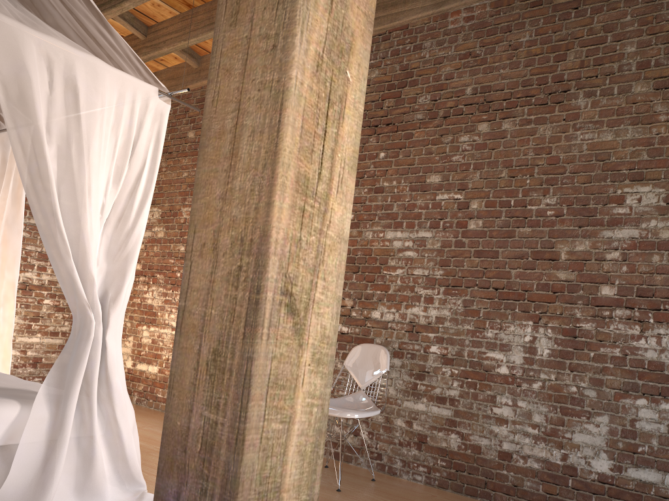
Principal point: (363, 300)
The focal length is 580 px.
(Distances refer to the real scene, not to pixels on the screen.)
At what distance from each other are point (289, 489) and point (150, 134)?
2.19 m

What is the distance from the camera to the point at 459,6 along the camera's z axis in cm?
406

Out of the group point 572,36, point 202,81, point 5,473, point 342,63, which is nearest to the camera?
point 342,63

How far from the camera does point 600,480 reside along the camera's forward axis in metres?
3.25

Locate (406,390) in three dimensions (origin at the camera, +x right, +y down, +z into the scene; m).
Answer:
(0.31, 0.63, 4.01)

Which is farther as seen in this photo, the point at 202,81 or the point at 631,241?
the point at 202,81

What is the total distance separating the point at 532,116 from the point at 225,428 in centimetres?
316

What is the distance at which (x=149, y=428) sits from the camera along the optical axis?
4.68 metres

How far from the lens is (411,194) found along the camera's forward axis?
4.15 metres

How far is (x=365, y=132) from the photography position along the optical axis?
444 centimetres

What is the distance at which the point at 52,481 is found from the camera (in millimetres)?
2480

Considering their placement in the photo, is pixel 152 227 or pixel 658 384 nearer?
pixel 658 384

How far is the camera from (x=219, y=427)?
1279 millimetres

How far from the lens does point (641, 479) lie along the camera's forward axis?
314 cm

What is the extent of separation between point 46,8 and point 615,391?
357cm

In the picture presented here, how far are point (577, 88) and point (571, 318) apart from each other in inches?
56.1

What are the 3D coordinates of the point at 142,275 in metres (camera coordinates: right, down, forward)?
(-2.24, -0.25, 5.85)

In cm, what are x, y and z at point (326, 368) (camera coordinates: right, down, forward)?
(-9, 17, 144)

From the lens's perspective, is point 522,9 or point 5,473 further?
point 522,9

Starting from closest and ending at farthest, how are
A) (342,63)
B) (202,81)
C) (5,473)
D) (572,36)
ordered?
(342,63) < (5,473) < (572,36) < (202,81)

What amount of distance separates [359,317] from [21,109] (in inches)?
99.8

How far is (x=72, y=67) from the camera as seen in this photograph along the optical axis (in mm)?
2540

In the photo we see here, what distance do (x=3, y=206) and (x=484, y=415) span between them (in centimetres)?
352
